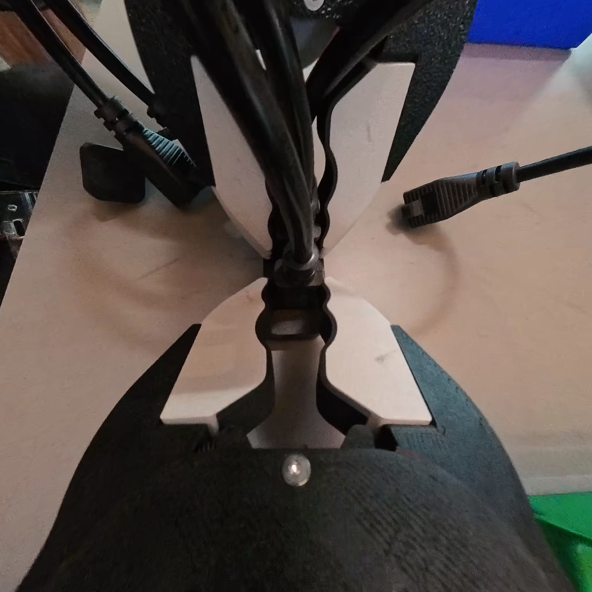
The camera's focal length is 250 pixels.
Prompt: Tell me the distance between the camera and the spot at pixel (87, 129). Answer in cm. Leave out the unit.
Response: 20.6

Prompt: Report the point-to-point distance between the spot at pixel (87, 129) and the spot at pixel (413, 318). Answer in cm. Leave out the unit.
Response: 30.0

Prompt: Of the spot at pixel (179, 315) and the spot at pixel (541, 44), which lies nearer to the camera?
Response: spot at pixel (179, 315)

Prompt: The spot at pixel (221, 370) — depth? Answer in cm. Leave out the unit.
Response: 7.5

